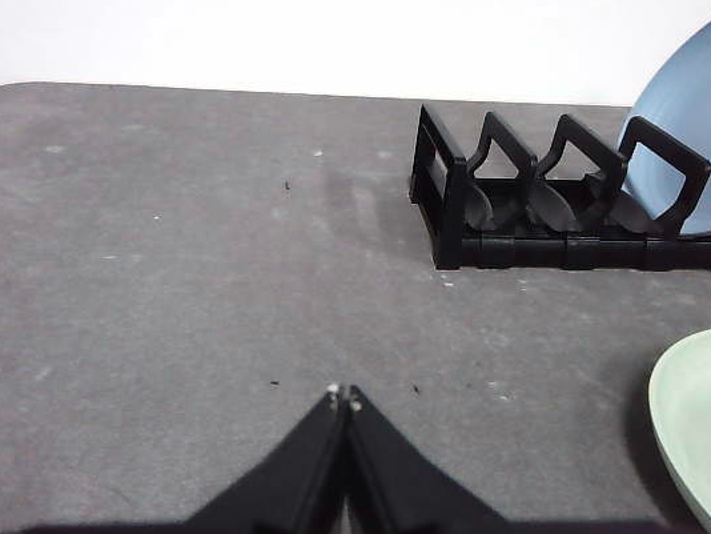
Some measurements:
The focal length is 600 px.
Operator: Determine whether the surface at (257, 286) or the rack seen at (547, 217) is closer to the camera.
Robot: surface at (257, 286)
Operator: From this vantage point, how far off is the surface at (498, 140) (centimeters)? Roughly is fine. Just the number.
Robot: 46
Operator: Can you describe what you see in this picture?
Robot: A grey surface with a black slotted rack holding a blue plate on the right, a pale green dish partly in view at the lower right, and my dark gripper fingers at the bottom.
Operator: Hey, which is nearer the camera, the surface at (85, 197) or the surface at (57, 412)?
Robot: surface at (57, 412)
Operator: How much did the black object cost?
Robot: I can't tell its price from a photo.
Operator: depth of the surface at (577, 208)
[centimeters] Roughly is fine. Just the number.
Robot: 50
